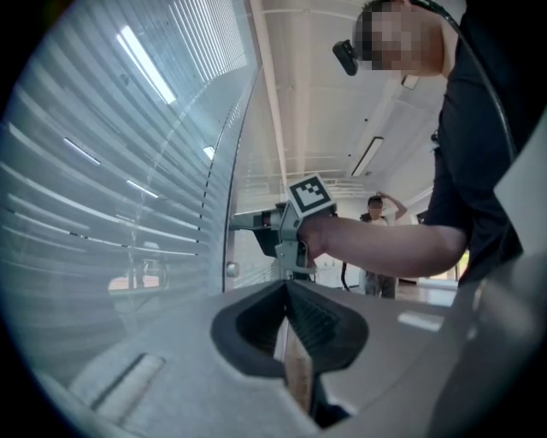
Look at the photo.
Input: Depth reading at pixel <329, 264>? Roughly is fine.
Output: 9 ft
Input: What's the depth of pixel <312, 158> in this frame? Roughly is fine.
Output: 9 ft
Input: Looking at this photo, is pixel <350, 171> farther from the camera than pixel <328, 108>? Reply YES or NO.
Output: YES
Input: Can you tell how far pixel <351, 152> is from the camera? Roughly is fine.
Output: 8 ft
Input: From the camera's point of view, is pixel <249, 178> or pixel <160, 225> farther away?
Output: Pixel <249, 178>
